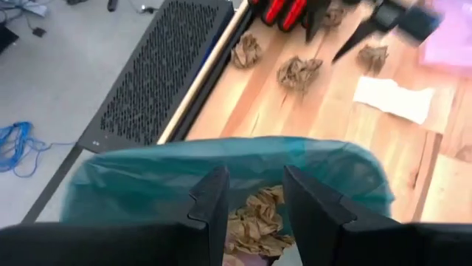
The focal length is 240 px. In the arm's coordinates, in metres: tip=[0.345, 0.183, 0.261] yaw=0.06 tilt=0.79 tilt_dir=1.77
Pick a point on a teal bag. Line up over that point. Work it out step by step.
Teal bag: at (147, 177)
Spot straight below the gripper: (270, 222)
Offset right in the picture ≈ -0.081 m
Offset up in the picture ≈ 0.015 m
Picture right, in the arm's axes = (cos(yaw), sin(yaw)) = (cos(0.06), sin(0.06)) = (0.998, 0.060)
Picture up, in the arm's axes = (-sin(yaw), cos(yaw)) = (-0.060, 0.998)
Move = offset right · picture right + offset up · picture up = -0.081 · (0.998, 0.060) + 0.015 · (-0.060, 0.998) = (-0.082, 0.010) m
Target = tip + move = (0.345, 0.183) + (-0.082, 0.010) = (0.263, 0.193) m
Distance to move = √((-0.082)² + 0.010²) = 0.083 m
Lined up already (within 0.02 m)? 0.083 ≥ 0.02, so no
